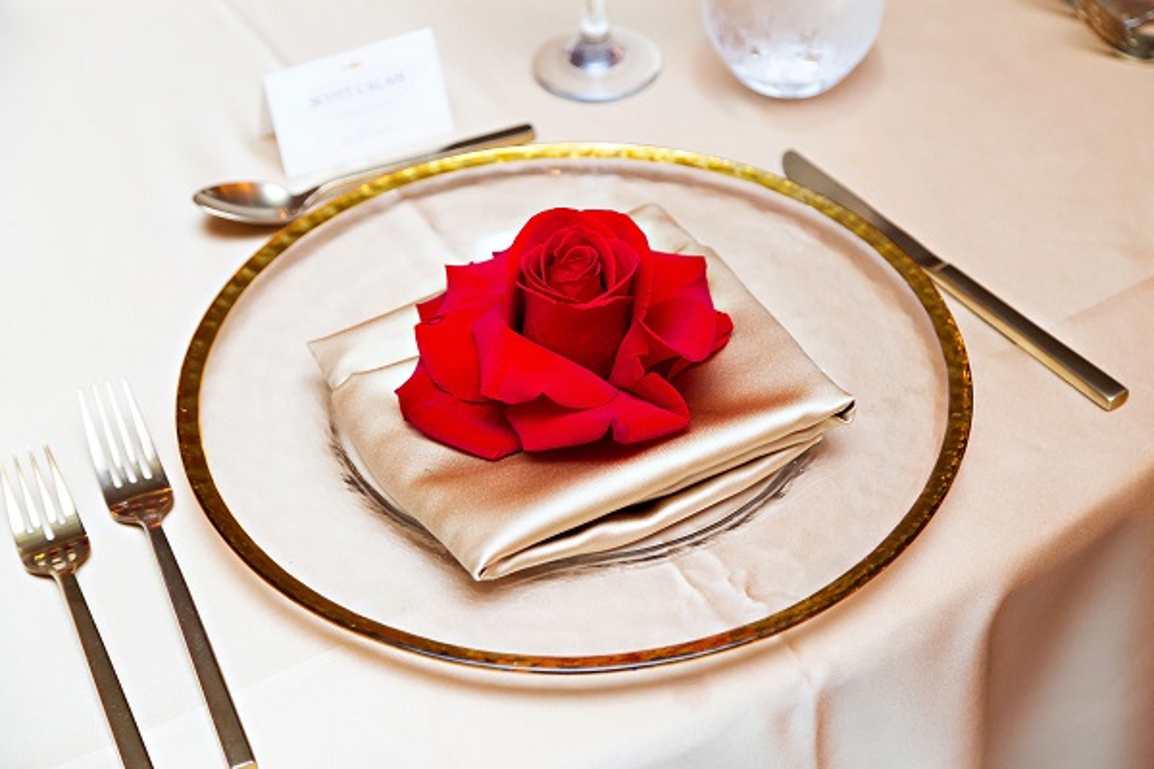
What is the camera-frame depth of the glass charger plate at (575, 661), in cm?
68.4
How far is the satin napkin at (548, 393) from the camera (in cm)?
64.1
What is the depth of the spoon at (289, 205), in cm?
88.2
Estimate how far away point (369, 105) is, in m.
0.941
